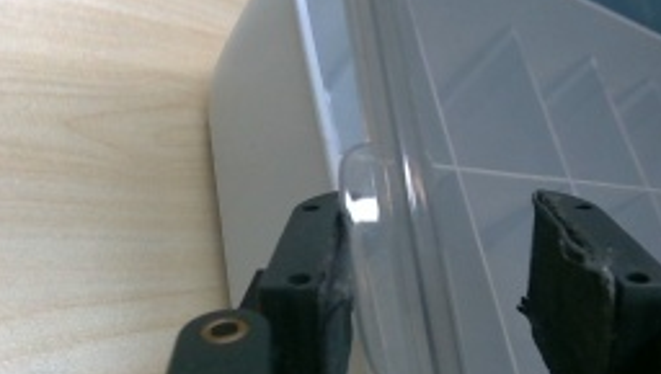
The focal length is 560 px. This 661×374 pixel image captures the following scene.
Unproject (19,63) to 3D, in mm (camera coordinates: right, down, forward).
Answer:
(-93, -37, 181)

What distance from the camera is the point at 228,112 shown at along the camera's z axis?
18.2 centimetres

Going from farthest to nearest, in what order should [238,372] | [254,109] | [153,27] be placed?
[153,27], [254,109], [238,372]

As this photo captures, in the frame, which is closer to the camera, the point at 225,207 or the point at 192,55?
the point at 225,207

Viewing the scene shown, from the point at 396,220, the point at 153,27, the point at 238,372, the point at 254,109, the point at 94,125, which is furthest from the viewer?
the point at 153,27

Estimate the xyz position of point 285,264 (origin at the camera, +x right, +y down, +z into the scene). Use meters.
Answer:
(-0.006, 0.010, 0.077)

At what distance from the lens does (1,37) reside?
0.182 m

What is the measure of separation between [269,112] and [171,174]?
0.191 feet

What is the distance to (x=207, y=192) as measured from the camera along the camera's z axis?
195mm

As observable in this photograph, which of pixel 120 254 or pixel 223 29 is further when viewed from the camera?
pixel 223 29

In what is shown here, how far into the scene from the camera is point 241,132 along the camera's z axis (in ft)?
0.561

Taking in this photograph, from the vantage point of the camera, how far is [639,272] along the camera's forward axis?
6.9cm

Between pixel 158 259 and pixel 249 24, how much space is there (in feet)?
0.246

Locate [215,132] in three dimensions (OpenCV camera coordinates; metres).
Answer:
(-0.037, -0.018, 0.191)

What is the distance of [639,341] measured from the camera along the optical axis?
0.222ft

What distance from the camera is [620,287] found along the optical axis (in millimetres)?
67

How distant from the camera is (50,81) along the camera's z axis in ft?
0.603

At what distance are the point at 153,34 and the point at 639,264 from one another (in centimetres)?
18.7

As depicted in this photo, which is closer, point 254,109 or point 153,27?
point 254,109

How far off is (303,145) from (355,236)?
0.035 m

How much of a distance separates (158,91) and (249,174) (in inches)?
2.32

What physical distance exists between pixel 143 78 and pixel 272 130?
79 millimetres

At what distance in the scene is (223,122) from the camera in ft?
0.606
